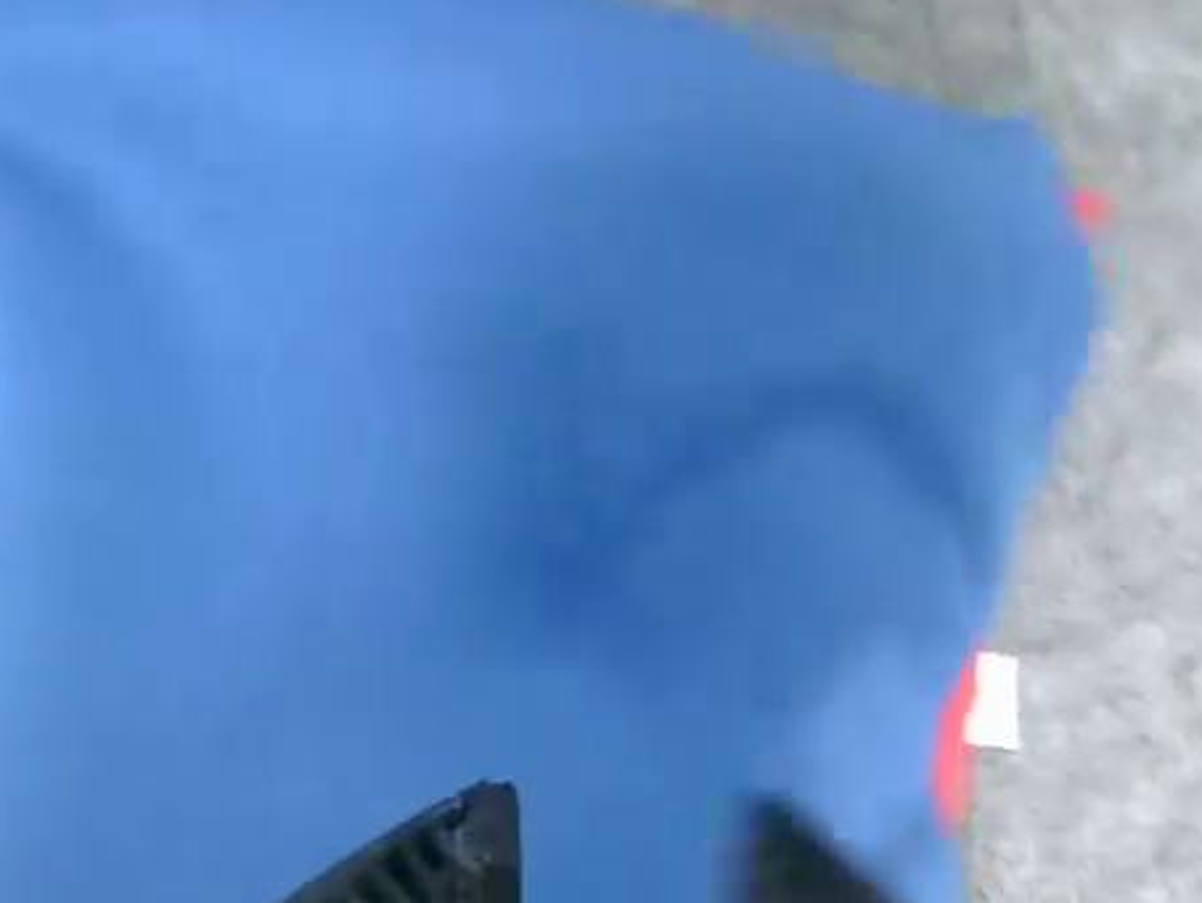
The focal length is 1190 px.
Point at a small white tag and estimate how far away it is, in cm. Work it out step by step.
Pixel: (994, 718)
Edge pixels: (991, 655), (991, 748)
Size in pixels = 748 - 655 = 93 px
Actual size ≈ 1.6 cm
Depth = focal length · actual size / size in pixels = 1190 · 1.6 / 93 = 20.5 cm
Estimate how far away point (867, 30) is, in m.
0.187
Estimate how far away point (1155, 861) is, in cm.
21.7
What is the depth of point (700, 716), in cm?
15.8
